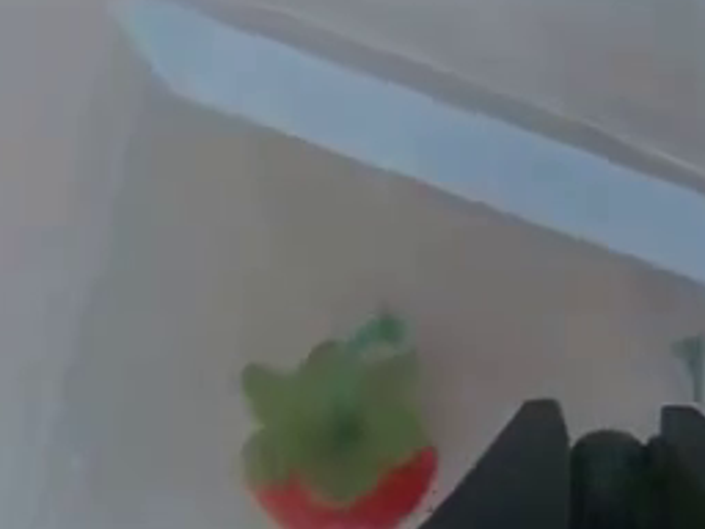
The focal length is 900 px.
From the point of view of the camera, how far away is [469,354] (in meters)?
0.143

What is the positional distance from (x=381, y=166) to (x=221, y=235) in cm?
2.8

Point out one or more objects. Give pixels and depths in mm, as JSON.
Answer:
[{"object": "red strawberry", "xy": [340, 428], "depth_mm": 143}, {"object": "small dark berry", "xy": [607, 491], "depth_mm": 96}]

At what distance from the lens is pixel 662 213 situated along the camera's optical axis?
0.132m

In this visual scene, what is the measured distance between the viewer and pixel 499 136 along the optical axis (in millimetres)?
136

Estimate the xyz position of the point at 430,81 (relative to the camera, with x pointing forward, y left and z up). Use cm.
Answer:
(13.7, -1.2, 2.8)

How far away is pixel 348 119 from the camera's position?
14.1cm

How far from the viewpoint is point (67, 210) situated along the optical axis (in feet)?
0.499

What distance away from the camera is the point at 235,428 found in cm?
15.4

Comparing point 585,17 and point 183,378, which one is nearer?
point 585,17

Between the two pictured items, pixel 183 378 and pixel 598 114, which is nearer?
pixel 598 114

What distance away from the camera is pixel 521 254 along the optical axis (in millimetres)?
138

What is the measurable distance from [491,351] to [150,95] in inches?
2.59

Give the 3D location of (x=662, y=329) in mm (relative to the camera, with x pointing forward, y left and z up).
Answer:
(136, -49, -10)

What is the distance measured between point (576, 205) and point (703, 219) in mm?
20

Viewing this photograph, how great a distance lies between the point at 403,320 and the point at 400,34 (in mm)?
44

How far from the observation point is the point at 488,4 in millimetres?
133
